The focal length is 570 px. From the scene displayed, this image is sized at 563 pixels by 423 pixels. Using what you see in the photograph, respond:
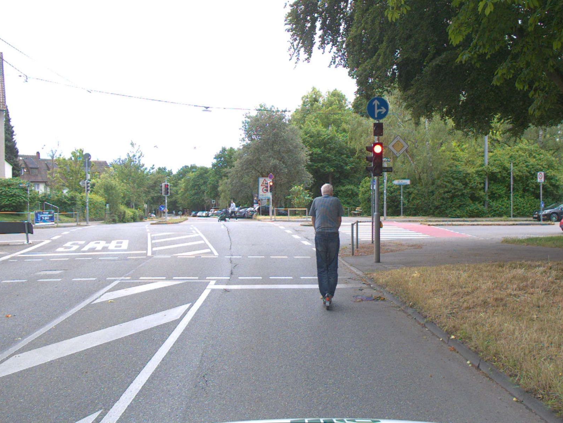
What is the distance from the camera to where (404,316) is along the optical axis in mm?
8314

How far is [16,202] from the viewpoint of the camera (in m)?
38.3

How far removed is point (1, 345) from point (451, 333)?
5205 mm

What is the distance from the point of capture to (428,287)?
9.20m

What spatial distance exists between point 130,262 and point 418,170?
33924 millimetres

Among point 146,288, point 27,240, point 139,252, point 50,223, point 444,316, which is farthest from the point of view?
point 50,223

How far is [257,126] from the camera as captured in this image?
56.0 m

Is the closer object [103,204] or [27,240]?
[27,240]

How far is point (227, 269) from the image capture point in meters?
14.2

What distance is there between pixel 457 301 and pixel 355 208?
55.3 meters

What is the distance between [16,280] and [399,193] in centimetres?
3770

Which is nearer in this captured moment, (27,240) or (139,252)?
(139,252)

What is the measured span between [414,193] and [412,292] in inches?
1523

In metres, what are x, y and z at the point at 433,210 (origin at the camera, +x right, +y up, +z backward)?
(12.42, 0.09, -45.94)

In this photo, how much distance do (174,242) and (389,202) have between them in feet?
90.0

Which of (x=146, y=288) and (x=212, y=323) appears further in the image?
(x=146, y=288)

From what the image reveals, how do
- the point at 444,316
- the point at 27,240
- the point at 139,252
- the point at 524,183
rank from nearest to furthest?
1. the point at 444,316
2. the point at 139,252
3. the point at 27,240
4. the point at 524,183

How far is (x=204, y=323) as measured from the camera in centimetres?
769

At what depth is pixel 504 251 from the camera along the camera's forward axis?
16665 millimetres

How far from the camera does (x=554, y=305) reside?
6867 mm

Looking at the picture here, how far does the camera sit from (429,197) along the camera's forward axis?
1830 inches

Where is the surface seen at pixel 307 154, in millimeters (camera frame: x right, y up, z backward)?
(2647, 5649, -58793)

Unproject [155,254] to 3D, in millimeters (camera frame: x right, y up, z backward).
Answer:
(-3949, -1283, -17969)
